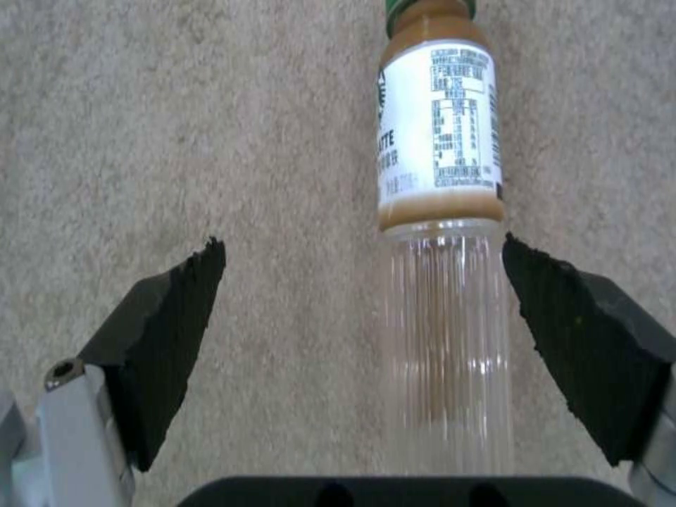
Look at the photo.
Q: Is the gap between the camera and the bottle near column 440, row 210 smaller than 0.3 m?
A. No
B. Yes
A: B.
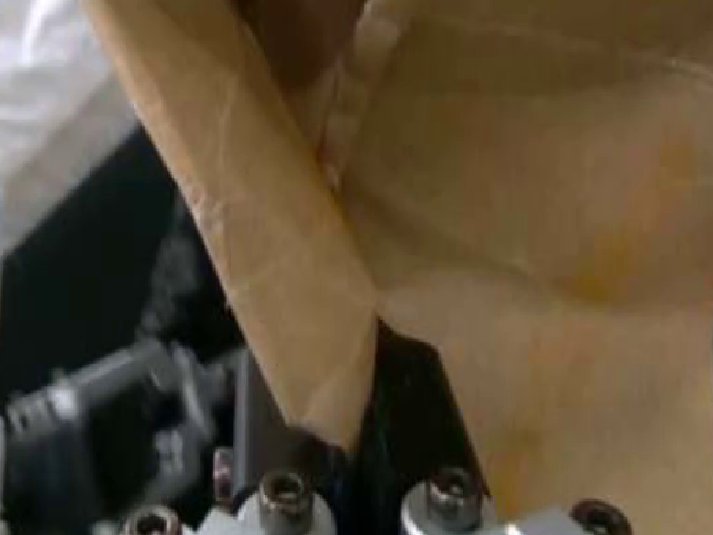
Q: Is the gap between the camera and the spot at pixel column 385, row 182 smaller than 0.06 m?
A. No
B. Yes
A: A.
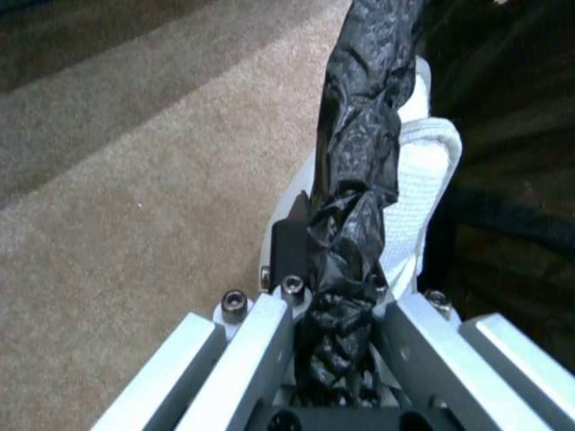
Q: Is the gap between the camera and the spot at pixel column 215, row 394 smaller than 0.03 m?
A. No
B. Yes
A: A.
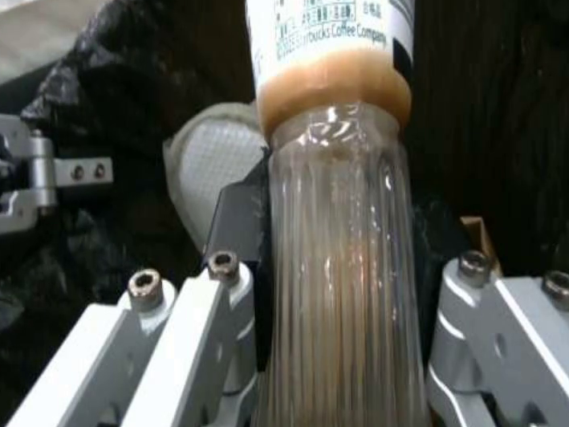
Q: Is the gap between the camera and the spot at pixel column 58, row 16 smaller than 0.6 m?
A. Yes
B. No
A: A.
